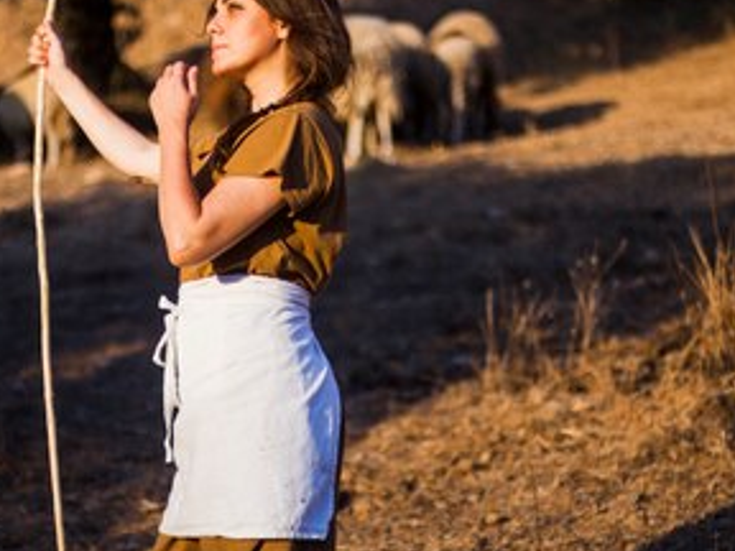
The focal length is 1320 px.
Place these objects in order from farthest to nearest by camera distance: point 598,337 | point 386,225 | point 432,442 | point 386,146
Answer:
point 386,146, point 386,225, point 598,337, point 432,442

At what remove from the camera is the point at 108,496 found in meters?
4.73

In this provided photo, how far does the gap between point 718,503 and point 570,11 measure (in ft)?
49.3

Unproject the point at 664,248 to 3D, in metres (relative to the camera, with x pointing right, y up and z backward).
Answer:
(1.72, 0.15, -7.91)

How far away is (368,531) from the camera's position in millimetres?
4366

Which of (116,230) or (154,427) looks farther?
(116,230)

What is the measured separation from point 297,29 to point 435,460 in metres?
2.83

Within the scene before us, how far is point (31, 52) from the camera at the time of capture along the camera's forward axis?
2.59m

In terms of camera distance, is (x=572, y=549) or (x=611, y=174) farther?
(x=611, y=174)

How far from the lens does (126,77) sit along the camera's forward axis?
14.4 meters

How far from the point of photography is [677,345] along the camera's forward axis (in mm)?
5977

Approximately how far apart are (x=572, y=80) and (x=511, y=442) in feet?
39.0

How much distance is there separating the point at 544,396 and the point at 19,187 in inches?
252

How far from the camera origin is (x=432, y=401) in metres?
5.70

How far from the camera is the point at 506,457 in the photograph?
4.97 m

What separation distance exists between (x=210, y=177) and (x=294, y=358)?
39cm

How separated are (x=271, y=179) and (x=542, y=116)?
480 inches

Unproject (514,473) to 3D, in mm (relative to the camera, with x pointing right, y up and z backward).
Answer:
(529, -716, -4808)

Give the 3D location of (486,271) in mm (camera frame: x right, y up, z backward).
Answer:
(669, 17, -7630)

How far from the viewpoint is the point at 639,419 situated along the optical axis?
5.08 m

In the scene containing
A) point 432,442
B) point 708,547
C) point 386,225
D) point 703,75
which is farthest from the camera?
point 703,75

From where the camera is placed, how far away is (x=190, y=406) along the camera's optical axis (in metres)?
2.38

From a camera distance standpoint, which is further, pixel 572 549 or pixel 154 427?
pixel 154 427
